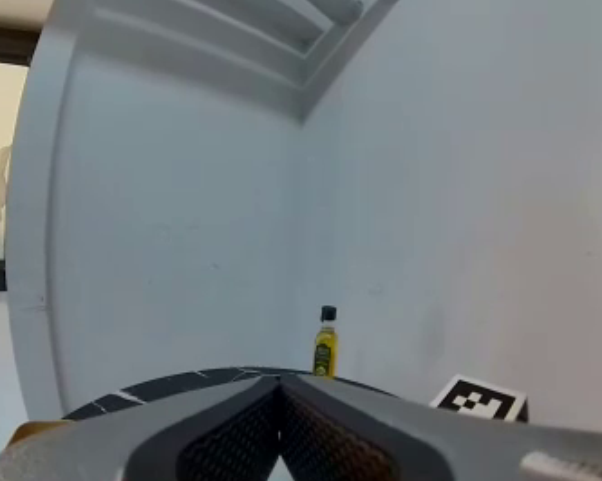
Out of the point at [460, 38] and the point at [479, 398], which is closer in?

the point at [479, 398]

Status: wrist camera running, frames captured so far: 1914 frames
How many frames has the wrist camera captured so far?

The wrist camera has captured 1914 frames so far.

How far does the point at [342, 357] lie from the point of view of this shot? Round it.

101 centimetres

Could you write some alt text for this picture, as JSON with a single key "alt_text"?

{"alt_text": "View past a dark gripper towards a small bottle of yellow liquid and a black-and-white marker, with pale walls behind."}

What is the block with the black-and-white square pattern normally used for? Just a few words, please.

Helping cameras track position

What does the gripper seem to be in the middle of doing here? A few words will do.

Possibly reaching towards a bottle

